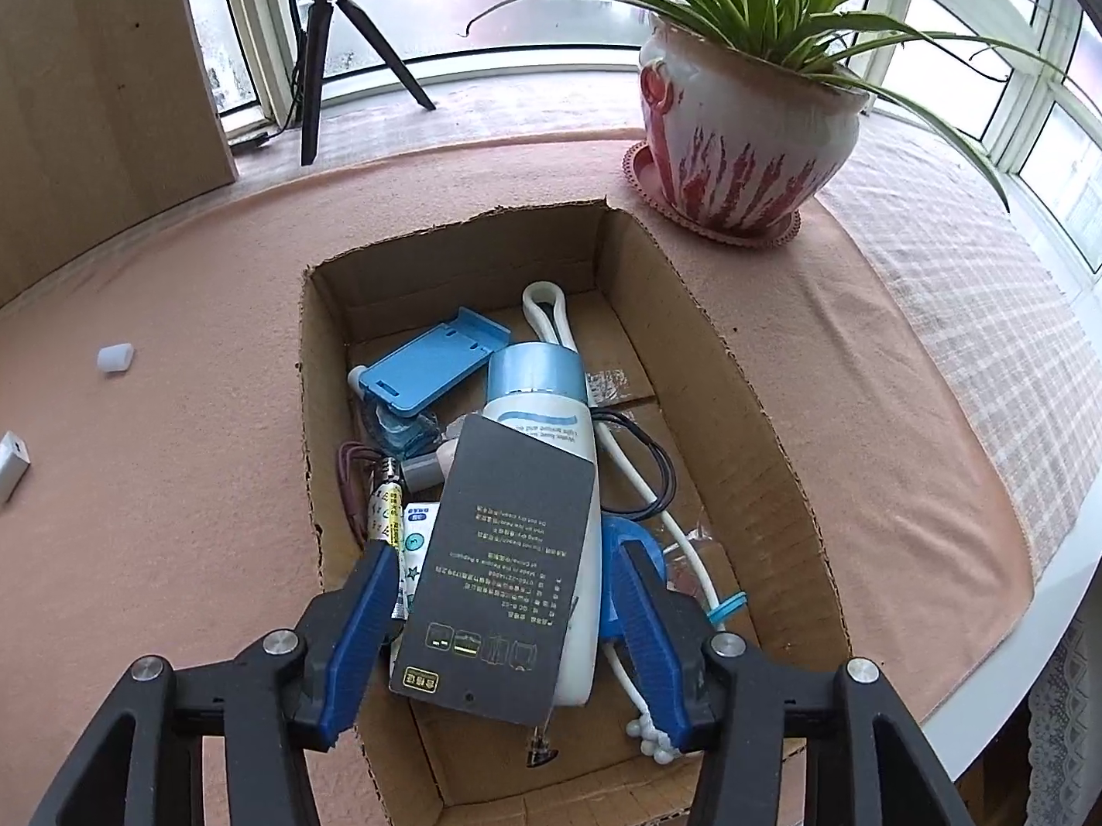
<question>Compared with the potted plant, is the blue holder at <435, 363> on the right or the left in the picture?</question>
<answer>left</answer>
<question>I need the cap at <115, 357> at the potted plant. Do I move it left or right in the picture?</question>
<answer>right</answer>
<question>When the white bottle is the comparison point, does the cap at <115, 357> sit closer to the camera or farther from it?</question>
<answer>farther</answer>
<question>To get to the blue holder at <435, 363>, must the cardboard box at <741, 386> move right or left in the picture?</question>
<answer>left</answer>
<question>Is the flat black card farther from or closer to the camera than the blue holder at <435, 363>? State which.</question>
<answer>closer</answer>
